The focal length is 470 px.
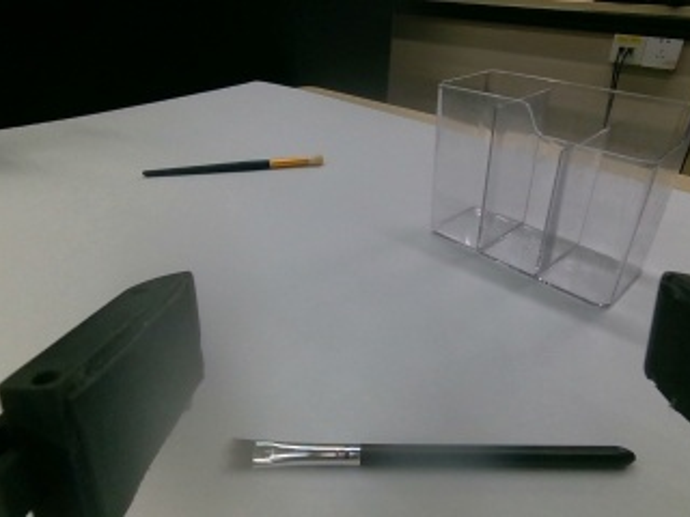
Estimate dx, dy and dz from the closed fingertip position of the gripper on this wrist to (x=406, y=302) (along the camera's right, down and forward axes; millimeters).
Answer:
(17, 18, 145)

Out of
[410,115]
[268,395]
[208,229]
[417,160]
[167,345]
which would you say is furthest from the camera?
[410,115]

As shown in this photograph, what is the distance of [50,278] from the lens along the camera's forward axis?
0.949 feet

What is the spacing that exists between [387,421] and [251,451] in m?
0.054

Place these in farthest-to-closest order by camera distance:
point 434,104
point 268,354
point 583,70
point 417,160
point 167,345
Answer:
1. point 434,104
2. point 583,70
3. point 417,160
4. point 268,354
5. point 167,345

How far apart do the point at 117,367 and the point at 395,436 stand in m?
0.139

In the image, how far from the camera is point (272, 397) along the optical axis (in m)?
0.204

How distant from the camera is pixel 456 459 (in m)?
0.172

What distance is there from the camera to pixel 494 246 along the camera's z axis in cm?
28.4

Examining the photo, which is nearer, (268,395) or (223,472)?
(223,472)

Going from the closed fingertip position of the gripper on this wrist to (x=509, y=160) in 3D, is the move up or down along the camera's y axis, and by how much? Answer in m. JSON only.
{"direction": "up", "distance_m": 0.060}

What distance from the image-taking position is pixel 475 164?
0.893ft

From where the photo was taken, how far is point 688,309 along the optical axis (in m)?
0.066

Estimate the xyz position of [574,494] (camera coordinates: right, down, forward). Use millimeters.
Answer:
(81, 83, 158)

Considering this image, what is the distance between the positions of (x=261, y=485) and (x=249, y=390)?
0.047 m

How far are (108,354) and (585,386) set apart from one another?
7.73 inches

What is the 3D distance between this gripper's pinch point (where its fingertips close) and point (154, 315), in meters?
0.059

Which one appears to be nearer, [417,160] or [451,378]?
[451,378]

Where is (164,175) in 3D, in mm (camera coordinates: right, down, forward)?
(-156, -73, 421)

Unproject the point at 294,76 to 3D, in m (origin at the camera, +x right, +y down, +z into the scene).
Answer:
(-0.131, -0.480, 1.244)

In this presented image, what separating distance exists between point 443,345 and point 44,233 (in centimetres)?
28.5

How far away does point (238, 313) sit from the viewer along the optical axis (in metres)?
0.254

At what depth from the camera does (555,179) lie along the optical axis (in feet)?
0.773

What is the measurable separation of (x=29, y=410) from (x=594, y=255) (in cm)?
24.4

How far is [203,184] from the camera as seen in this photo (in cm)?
40.3

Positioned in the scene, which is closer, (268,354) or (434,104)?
(268,354)

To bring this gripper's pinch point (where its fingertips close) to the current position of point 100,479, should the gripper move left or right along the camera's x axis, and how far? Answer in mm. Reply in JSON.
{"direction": "left", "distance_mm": 50}
